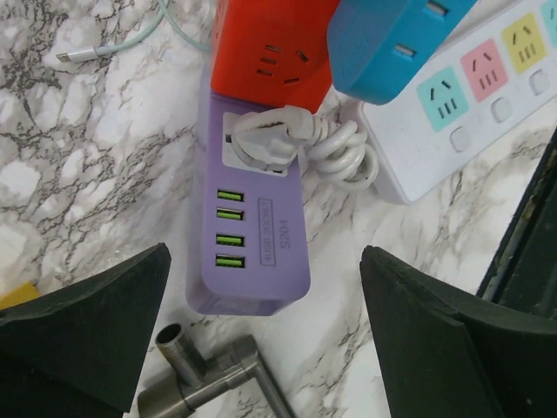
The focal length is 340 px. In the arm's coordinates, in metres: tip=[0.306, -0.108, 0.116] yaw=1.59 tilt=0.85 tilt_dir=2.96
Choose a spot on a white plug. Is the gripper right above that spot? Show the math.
White plug: at (265, 139)
Spot straight below the gripper: (266, 256)
Offset right in the picture ≈ 0.001 m
Offset up in the picture ≈ 0.052 m
Picture right, in the arm's axes = (cos(yaw), sin(yaw)) = (cos(1.59), sin(1.59)) = (-0.019, 1.000)
Picture up, in the arm's axes = (-sin(yaw), cos(yaw)) = (-1.000, -0.019)
Move = offset right × picture right + offset up × picture up = 0.001 × (-0.019, 1.000) + 0.052 × (-1.000, -0.019) = (-0.052, 0.000) m
New position = tip + move = (0.306, -0.108) + (-0.052, 0.000) = (0.254, -0.108) m
Distance to move = √((-0.052)² + 0.000²) = 0.052 m
Lined up (within 0.02 m)? 0.052 ≥ 0.02, so no
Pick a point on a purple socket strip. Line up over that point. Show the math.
Purple socket strip: at (252, 252)
Spot straight below the gripper: (266, 256)
Offset right in the picture ≈ -0.007 m
Offset up in the picture ≈ 0.002 m
Picture right, in the arm's axes = (cos(yaw), sin(yaw)) = (cos(1.59), sin(1.59)) = (-0.019, 1.000)
Picture up, in the arm's axes = (-sin(yaw), cos(yaw)) = (-1.000, -0.019)
Move = offset right × picture right + offset up × picture up = -0.007 × (-0.019, 1.000) + 0.002 × (-1.000, -0.019) = (-0.002, -0.007) m
New position = tip + move = (0.306, -0.108) + (-0.002, -0.007) = (0.304, -0.115) m
Distance to move = √((-0.002)² + (-0.007)²) = 0.007 m
Lined up to begin with (within 0.02 m)? 0.007 < 0.02, so yes
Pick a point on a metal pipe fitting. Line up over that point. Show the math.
Metal pipe fitting: at (200, 379)
Spot straight below the gripper: (266, 256)
Offset right in the picture ≈ -0.031 m
Offset up in the picture ≈ -0.095 m
Picture right, in the arm's axes = (cos(yaw), sin(yaw)) = (cos(1.59), sin(1.59)) = (-0.019, 1.000)
Picture up, in the arm's axes = (-sin(yaw), cos(yaw)) = (-1.000, -0.019)
Move = offset right × picture right + offset up × picture up = -0.031 × (-0.019, 1.000) + (-0.095) × (-1.000, -0.019) = (0.096, -0.029) m
New position = tip + move = (0.306, -0.108) + (0.096, -0.029) = (0.402, -0.137) m
Distance to move = √(0.096² + (-0.029)²) = 0.100 m
Lined up to begin with (within 0.02 m)? 0.100 ≥ 0.02, so no
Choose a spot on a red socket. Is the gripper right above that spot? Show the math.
Red socket: at (270, 43)
Spot straight below the gripper: (266, 256)
Offset right in the picture ≈ 0.001 m
Offset up in the picture ≈ 0.089 m
Picture right, in the arm's axes = (cos(yaw), sin(yaw)) = (cos(1.59), sin(1.59)) = (-0.019, 1.000)
Picture up, in the arm's axes = (-sin(yaw), cos(yaw)) = (-1.000, -0.019)
Move = offset right × picture right + offset up × picture up = 0.001 × (-0.019, 1.000) + 0.089 × (-1.000, -0.019) = (-0.089, -0.001) m
New position = tip + move = (0.306, -0.108) + (-0.089, -0.001) = (0.217, -0.109) m
Distance to move = √((-0.089)² + (-0.001)²) = 0.089 m
Lined up (within 0.02 m)? 0.089 ≥ 0.02, so no
